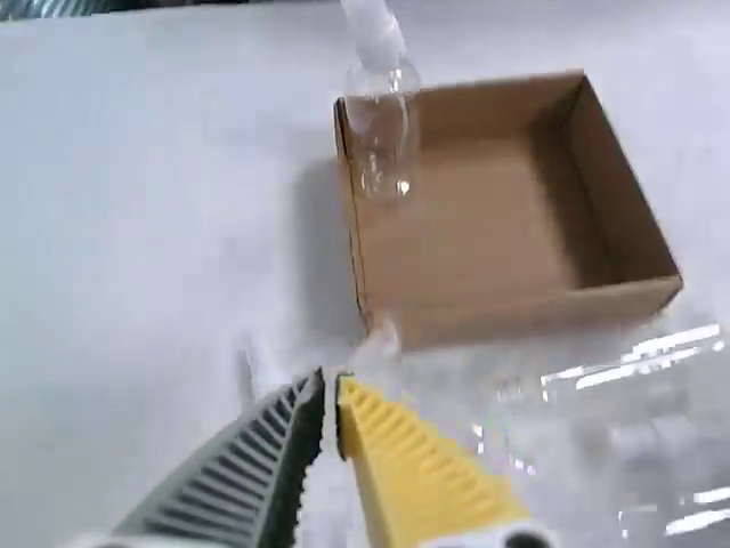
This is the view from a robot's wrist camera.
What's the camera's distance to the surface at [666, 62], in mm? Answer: 400 millimetres
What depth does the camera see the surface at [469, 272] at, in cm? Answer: 32.0 centimetres
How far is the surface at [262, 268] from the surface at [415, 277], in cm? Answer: 10.1 centimetres
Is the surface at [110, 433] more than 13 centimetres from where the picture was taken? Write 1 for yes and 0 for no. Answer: 1
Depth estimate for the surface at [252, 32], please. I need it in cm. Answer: 45.0 centimetres
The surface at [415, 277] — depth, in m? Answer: 0.321 metres
